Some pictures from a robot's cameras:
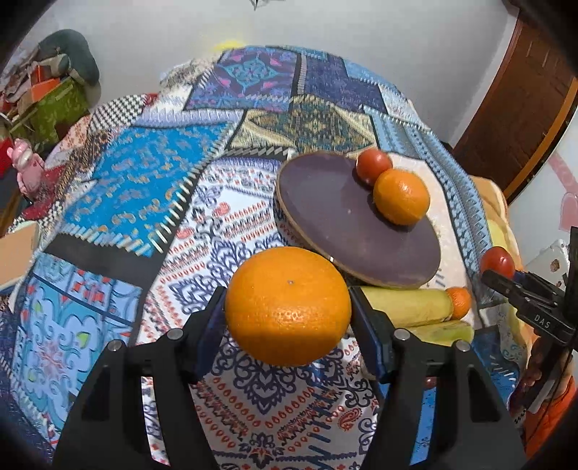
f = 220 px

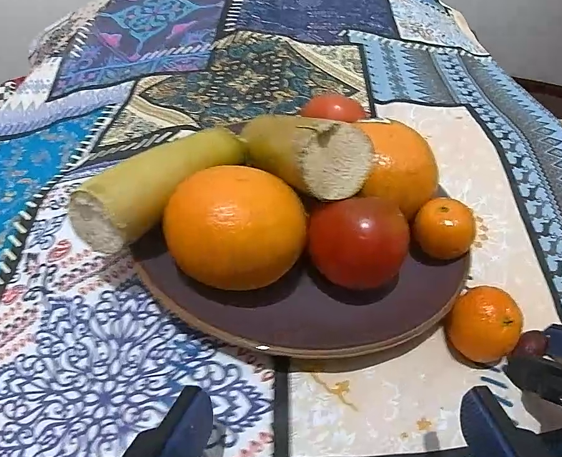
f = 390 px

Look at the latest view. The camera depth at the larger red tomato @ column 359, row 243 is 16.2 cm.
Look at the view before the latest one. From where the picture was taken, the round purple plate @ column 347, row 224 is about 21.3 cm away.
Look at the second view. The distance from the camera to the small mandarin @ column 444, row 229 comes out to 18.7 cm.
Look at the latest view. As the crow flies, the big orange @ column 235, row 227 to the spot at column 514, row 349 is 14.3 cm.
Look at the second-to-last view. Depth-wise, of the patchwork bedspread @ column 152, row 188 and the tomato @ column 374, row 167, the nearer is the patchwork bedspread.
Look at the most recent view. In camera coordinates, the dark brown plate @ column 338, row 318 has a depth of 17.2 cm.
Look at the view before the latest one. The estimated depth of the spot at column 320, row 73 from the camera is 42.7 cm.
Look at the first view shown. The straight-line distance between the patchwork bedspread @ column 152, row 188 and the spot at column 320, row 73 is 45.8 cm.
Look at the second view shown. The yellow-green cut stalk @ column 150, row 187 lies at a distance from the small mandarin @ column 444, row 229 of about 14.6 cm.
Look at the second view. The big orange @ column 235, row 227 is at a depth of 15.4 cm.
